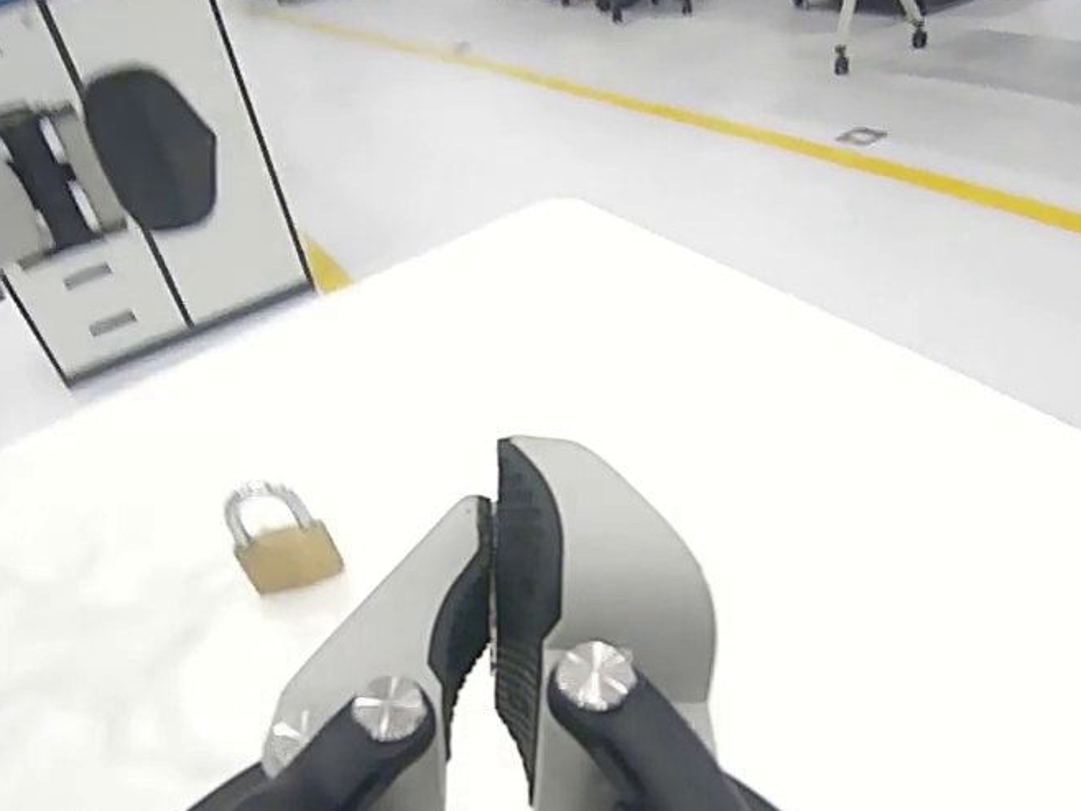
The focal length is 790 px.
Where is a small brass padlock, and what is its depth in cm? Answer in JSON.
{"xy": [287, 558], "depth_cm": 37.9}
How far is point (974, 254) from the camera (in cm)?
180.0
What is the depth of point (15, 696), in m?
0.38
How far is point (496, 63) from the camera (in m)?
3.99
